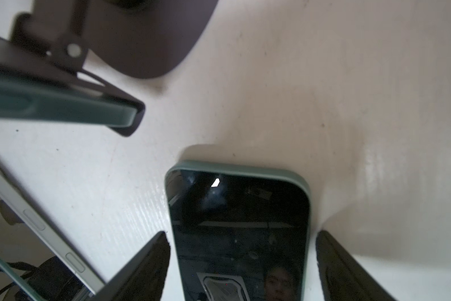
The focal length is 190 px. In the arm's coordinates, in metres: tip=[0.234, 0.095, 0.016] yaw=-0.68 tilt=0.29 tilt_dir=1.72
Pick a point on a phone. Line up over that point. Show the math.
Phone: at (239, 209)
Spot straight below the gripper: (242, 237)
Error right in the image ≈ 0.000 m
Error up in the image ≈ 0.016 m
Image right, in the arm's axes = (cos(yaw), sin(yaw)) = (cos(-0.68), sin(-0.68)) = (0.778, -0.629)
Image up, in the arm's axes = (-sin(yaw), cos(yaw)) = (0.629, 0.778)
Move = error right × image right + error up × image up = 0.000 × (0.778, -0.629) + 0.016 × (0.629, 0.778) = (0.010, 0.012) m
Goal = tip + move = (0.234, 0.095) + (0.010, 0.012) = (0.244, 0.107) m
Distance to move = √(0.010² + 0.012²) = 0.016 m
Lined up already (within 0.02 m)? 0.016 < 0.02, so yes
